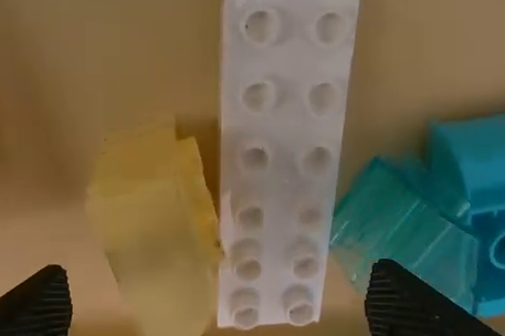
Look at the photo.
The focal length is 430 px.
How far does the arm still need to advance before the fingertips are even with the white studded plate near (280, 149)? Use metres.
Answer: 0.030 metres.
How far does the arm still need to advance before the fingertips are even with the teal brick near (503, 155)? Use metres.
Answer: 0.028 metres.
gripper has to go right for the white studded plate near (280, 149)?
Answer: Yes.
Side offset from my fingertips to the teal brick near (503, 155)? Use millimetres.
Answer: 74 millimetres to the right.
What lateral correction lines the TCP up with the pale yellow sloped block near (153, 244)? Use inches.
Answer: 0.5 inches to the left.
